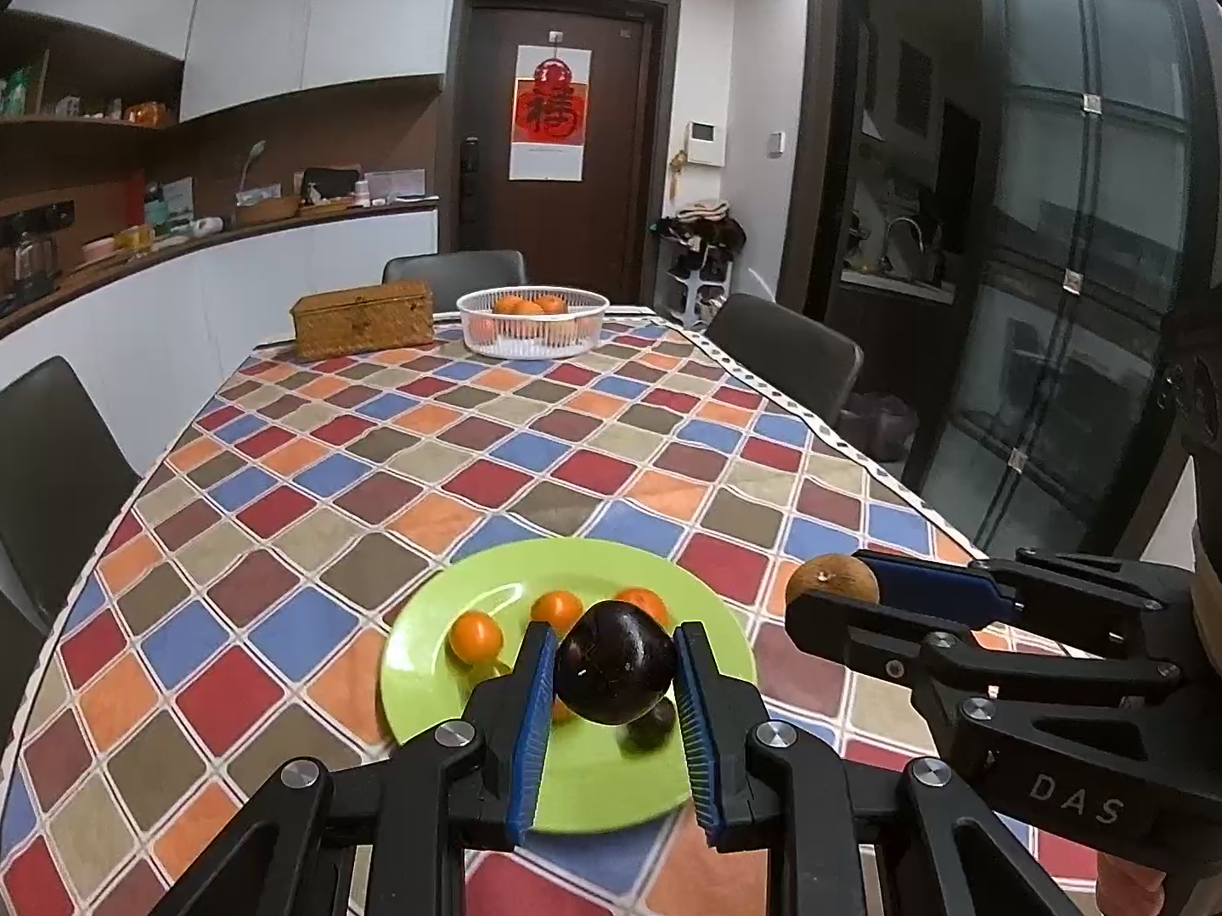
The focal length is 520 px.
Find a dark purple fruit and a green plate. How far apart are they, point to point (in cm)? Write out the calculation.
Dark purple fruit: pixel (617, 660), depth ≈ 10.9 cm
Green plate: pixel (594, 787), depth ≈ 22.9 cm
Difference in the image plane ≈ 10.5 cm
Depth difference = 22.9 - 10.9 = 12.0 cm
Distance = √(difference in the image plane² + depth difference²) = √(10.5² + 12.0²) = 15.9 cm
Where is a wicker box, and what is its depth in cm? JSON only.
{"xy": [386, 316], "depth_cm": 79.0}
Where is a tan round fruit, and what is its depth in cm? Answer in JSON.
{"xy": [834, 572], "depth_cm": 14.3}
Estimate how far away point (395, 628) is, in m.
0.295
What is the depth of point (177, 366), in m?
1.180
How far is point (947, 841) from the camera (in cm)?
4.9
